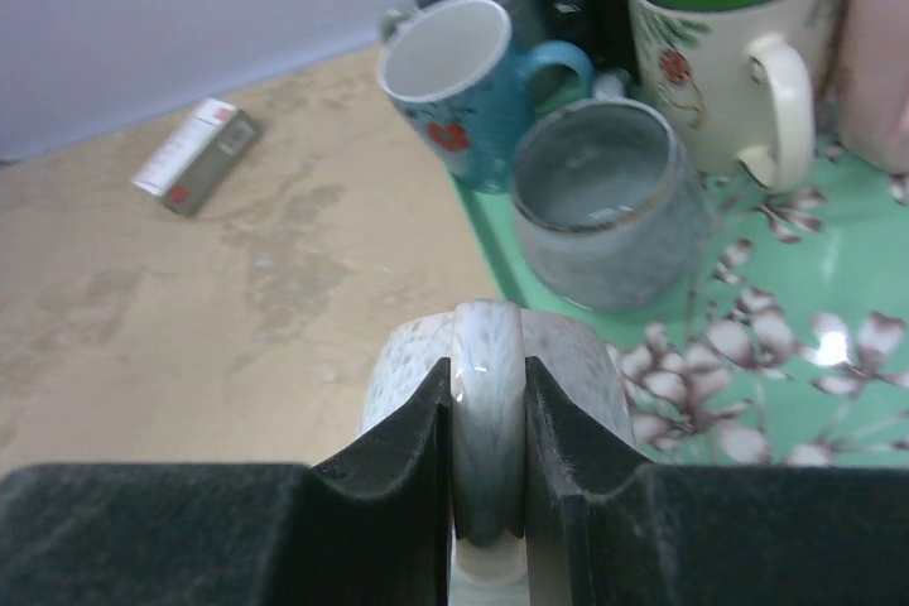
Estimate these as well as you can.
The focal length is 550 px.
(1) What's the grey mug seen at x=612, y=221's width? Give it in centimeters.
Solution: Around 8.5 cm, I'd say.
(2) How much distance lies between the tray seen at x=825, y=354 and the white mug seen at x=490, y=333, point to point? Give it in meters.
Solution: Best guess: 0.215 m.
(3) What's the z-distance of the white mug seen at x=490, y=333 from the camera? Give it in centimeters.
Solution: About 12.3 cm.
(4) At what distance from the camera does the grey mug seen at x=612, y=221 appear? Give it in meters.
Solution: Somewhere near 0.236 m.
